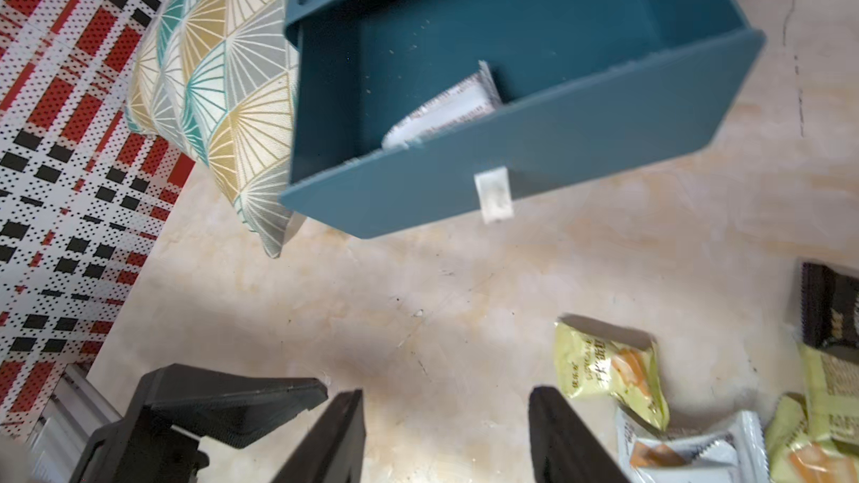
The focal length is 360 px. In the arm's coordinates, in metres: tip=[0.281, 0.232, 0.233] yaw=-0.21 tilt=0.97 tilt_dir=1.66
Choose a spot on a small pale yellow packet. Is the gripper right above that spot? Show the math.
Small pale yellow packet: pixel (599, 367)
Going straight down, the gripper lands at: (553, 407)
Gap right in the picture ≈ 0.039 m
Gap up in the picture ≈ 0.026 m
Picture right, in the arm's axes = (cos(yaw), sin(yaw)) = (cos(-0.21), sin(-0.21)) = (0.978, -0.208)
Picture up, in the arm's axes = (-sin(yaw), cos(yaw)) = (0.208, 0.978)
Move = gap right × picture right + gap up × picture up = 0.039 × (0.978, -0.208) + 0.026 × (0.208, 0.978) = (0.044, 0.017) m
New position = tip + move = (0.281, 0.232) + (0.044, 0.017) = (0.325, 0.249) m
Length of the move = √(0.044² + 0.017²) = 0.047 m
Lined up (within 0.02 m)? 0.047 ≥ 0.02, so no
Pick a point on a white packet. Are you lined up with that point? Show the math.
White packet: pixel (471, 99)
Going straight down, the gripper lands at: (553, 407)
Gap right in the picture ≈ 0.000 m
Gap up in the picture ≈ 0.134 m
Picture right, in the arm's axes = (cos(yaw), sin(yaw)) = (cos(-0.21), sin(-0.21)) = (0.978, -0.208)
Picture up, in the arm's axes = (-sin(yaw), cos(yaw)) = (0.208, 0.978)
Move = gap right × picture right + gap up × picture up = 0.000 × (0.978, -0.208) + 0.134 × (0.208, 0.978) = (0.028, 0.131) m
New position = tip + move = (0.281, 0.232) + (0.028, 0.131) = (0.309, 0.363) m
Length of the move = √(0.028² + 0.131²) = 0.134 m
Lined up (within 0.02 m)? 0.134 ≥ 0.02, so no
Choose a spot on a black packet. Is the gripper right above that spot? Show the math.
Black packet: pixel (853, 309)
Going straight down, the gripper lands at: (553, 407)
Gap right in the picture ≈ 0.190 m
Gap up in the picture ≈ 0.055 m
Picture right, in the arm's axes = (cos(yaw), sin(yaw)) = (cos(-0.21), sin(-0.21)) = (0.978, -0.208)
Picture up, in the arm's axes = (-sin(yaw), cos(yaw)) = (0.208, 0.978)
Move = gap right × picture right + gap up × picture up = 0.190 × (0.978, -0.208) + 0.055 × (0.208, 0.978) = (0.197, 0.014) m
New position = tip + move = (0.281, 0.232) + (0.197, 0.014) = (0.478, 0.246) m
Length of the move = √(0.197² + 0.014²) = 0.197 m
Lined up (within 0.02 m)? 0.197 ≥ 0.02, so no
